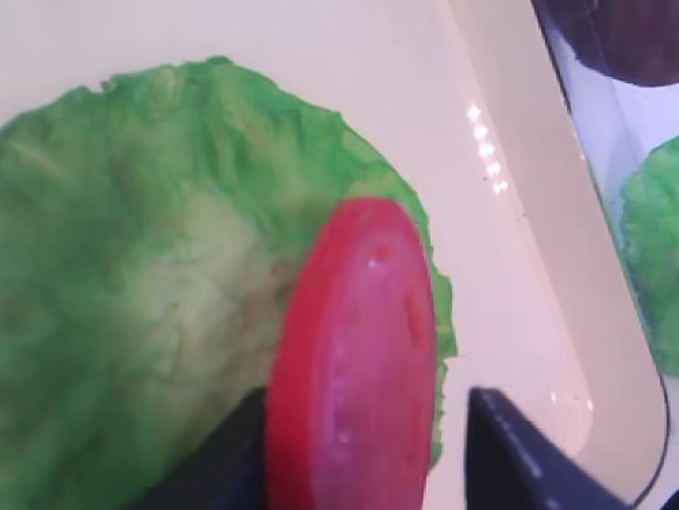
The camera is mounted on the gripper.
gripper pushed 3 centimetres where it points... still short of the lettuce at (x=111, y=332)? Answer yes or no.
No.
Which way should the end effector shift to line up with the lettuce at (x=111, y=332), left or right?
left
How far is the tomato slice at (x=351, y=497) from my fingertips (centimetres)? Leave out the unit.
1.9
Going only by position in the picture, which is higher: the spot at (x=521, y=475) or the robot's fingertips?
The robot's fingertips.
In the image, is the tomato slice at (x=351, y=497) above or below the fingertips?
Below.
